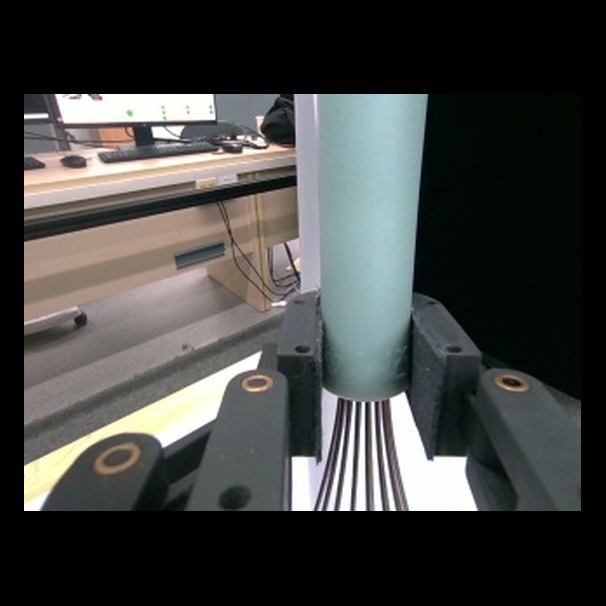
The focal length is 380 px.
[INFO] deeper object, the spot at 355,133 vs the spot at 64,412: the spot at 64,412
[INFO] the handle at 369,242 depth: 0.08m
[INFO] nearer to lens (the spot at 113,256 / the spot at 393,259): the spot at 393,259
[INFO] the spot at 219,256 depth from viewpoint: 1.61m
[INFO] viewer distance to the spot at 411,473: 0.40m
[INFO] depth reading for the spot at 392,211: 0.08m
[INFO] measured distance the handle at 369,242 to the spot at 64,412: 1.57m
